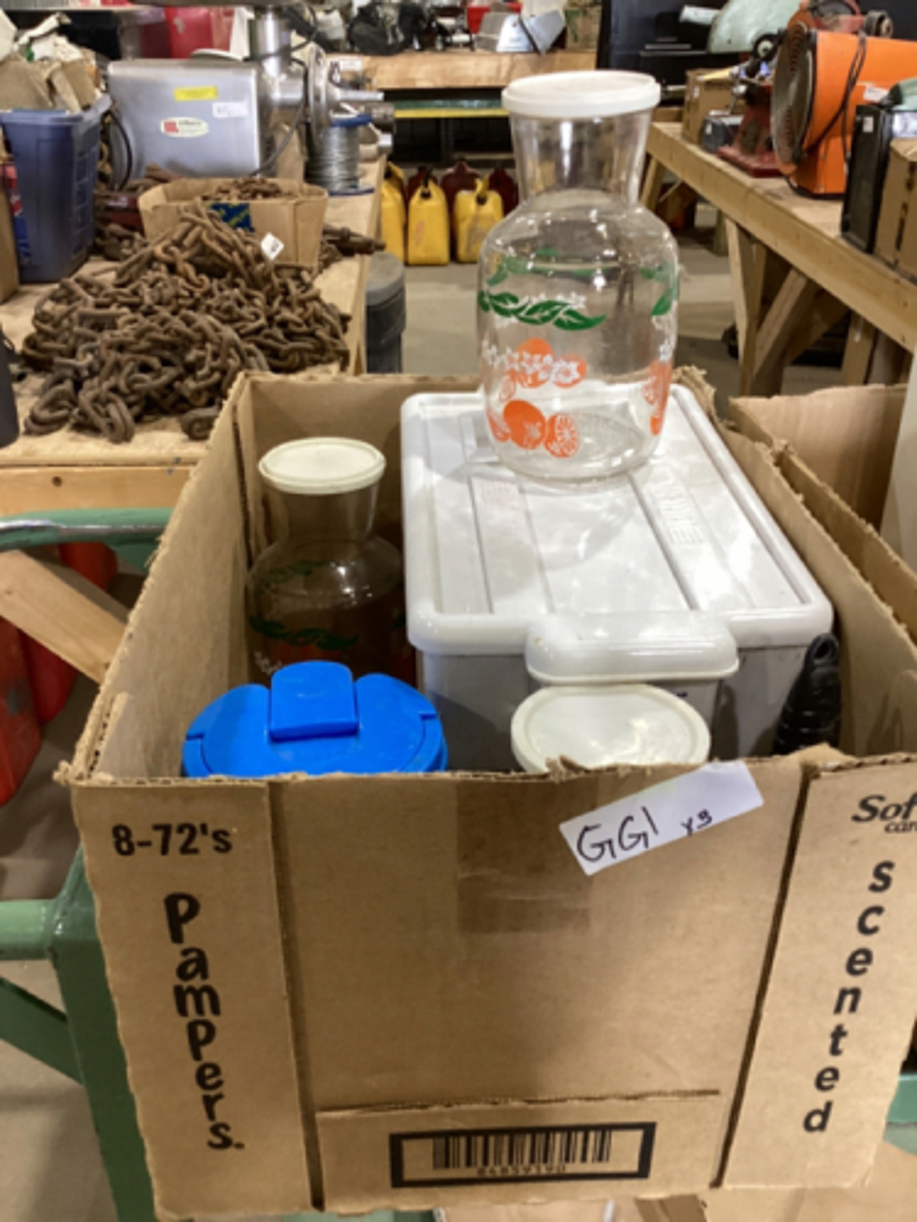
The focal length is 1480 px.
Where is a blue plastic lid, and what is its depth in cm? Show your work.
Pixel: (316, 727)
Endpoints: (187, 734), (438, 722)
Apparent span = √((438 − 187)² + (734 − 722)²) = 251 px
Physical span ≈ 12.0 cm
Distance = focal length × physical span / apparent span = 1480 × 12.0 / 251 = 70.8 cm
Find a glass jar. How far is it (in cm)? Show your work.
Pixel: (575, 287)
Endpoints: (570, 482), (585, 76)
Apparent span = √((585 − 570)² + (482 − 76)²) = 406 px
Physical span ≈ 28.6 cm
Distance = focal length × physical span / apparent span = 1480 × 28.6 / 406 = 104.3 cm
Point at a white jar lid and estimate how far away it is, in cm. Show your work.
Pixel: (607, 727)
Endpoints: (512, 727), (707, 729)
Apparent span = √((707 − 512)² + (729 − 727)²) = 195 px
Physical span ≈ 9.7 cm
Distance = focal length × physical span / apparent span = 1480 × 9.7 / 195 = 73.6 cm
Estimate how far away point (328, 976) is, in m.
0.661
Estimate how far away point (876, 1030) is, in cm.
69.1
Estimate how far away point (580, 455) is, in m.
0.976
